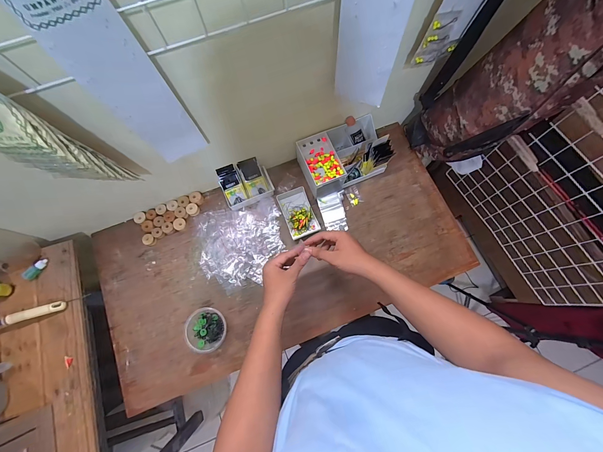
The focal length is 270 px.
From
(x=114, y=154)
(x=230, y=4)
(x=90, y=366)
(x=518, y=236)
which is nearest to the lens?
(x=230, y=4)

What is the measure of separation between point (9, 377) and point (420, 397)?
859mm

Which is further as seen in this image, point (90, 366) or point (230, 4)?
point (90, 366)

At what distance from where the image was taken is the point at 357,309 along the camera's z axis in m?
0.740

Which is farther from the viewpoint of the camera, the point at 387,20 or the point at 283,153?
the point at 283,153

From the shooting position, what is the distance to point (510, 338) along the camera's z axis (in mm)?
390

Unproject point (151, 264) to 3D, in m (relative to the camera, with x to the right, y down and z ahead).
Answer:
(-0.422, 0.109, 0.754)

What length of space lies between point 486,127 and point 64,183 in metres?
1.010

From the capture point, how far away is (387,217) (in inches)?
30.67

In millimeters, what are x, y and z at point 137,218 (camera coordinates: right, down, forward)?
(-464, -21, 760)

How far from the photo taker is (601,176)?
62.4cm

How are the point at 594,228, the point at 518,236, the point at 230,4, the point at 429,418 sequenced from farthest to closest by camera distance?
the point at 518,236 → the point at 594,228 → the point at 230,4 → the point at 429,418

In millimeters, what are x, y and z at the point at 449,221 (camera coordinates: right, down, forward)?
(426, -14, 773)

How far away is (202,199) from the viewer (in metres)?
0.790

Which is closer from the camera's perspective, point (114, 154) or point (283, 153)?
point (114, 154)

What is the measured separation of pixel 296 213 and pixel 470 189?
0.721 m

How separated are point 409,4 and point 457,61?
31.3cm

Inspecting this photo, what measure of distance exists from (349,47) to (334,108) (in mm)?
273

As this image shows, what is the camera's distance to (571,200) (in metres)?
0.709

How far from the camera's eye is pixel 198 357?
0.692 meters

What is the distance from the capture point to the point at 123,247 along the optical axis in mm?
768

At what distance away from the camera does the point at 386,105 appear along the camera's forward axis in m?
0.901

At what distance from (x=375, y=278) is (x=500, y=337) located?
20.1 centimetres
